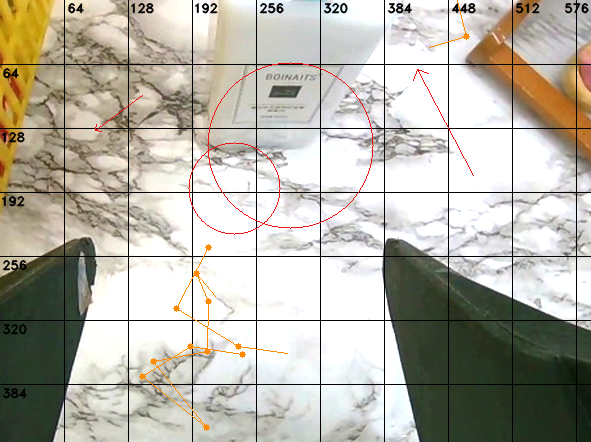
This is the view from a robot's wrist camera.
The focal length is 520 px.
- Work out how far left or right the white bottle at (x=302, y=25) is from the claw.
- The left-right offset of the white bottle at (x=302, y=25) with respect to the end effector is 24mm to the right.
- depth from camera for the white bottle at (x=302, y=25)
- The z-distance from the camera to the white bottle at (x=302, y=25) is 209mm.
